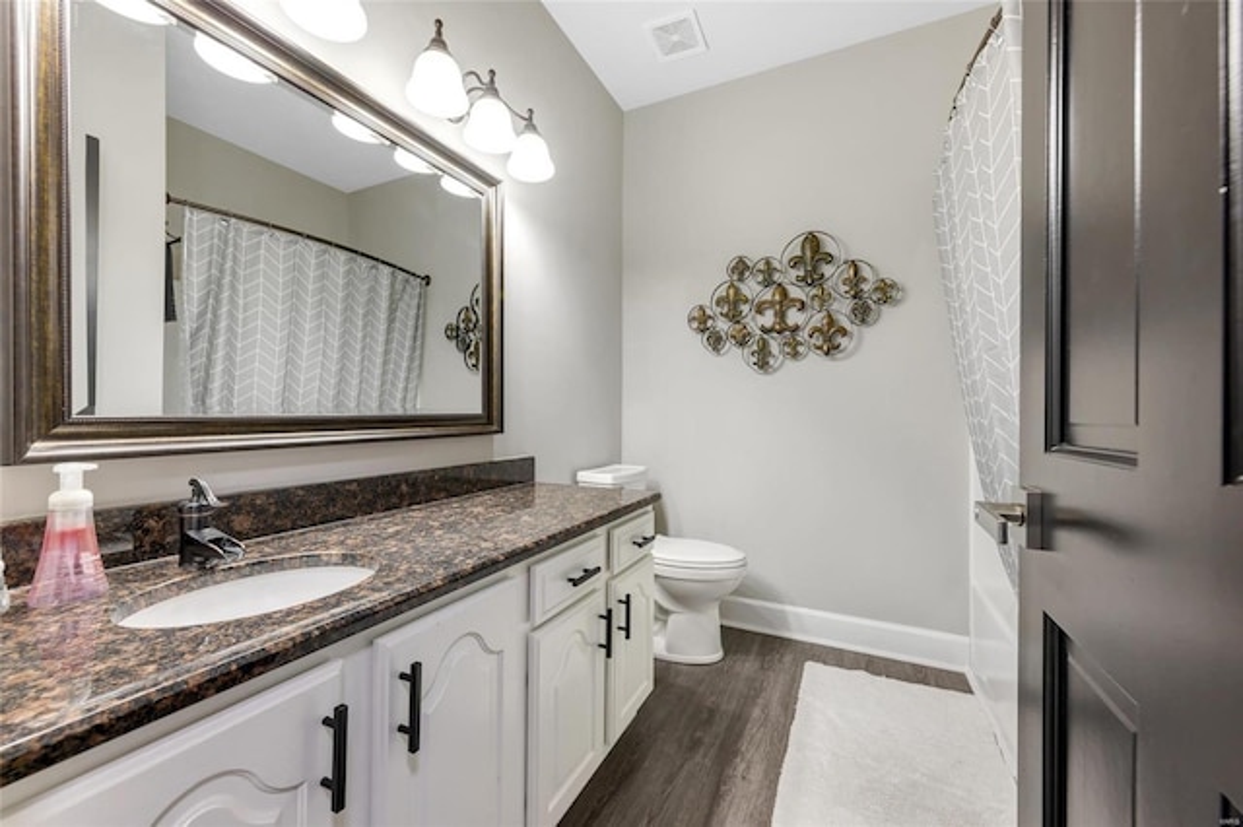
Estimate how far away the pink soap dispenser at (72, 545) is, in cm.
75.2
